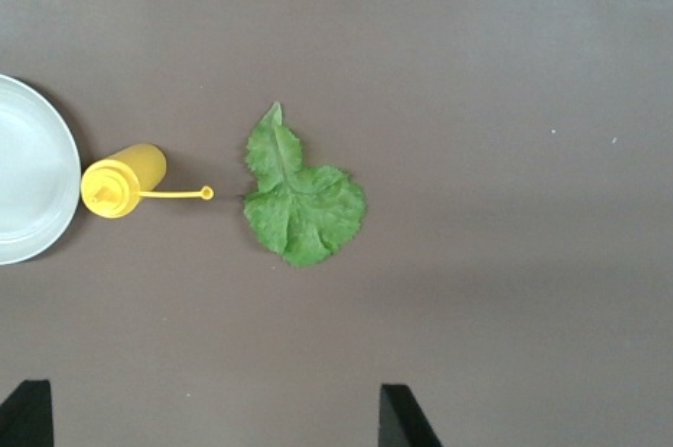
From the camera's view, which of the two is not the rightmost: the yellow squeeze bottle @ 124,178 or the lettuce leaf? The yellow squeeze bottle.
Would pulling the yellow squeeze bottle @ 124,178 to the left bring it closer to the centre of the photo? No.
